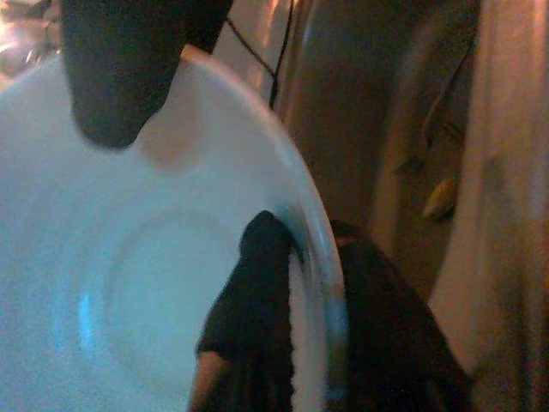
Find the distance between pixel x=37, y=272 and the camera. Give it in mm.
around 144 millimetres
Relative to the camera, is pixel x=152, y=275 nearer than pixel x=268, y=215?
no
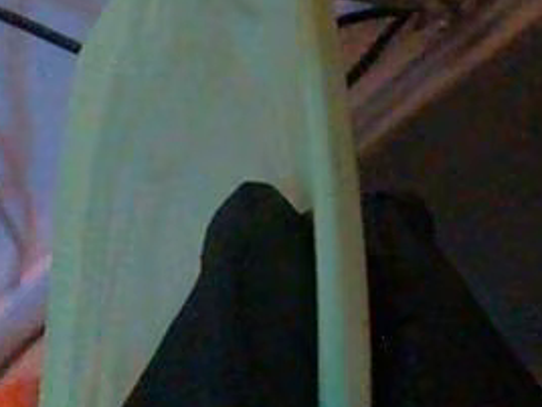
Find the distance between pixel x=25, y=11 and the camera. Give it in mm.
around 436 millimetres
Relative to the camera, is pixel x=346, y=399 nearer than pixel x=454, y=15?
yes
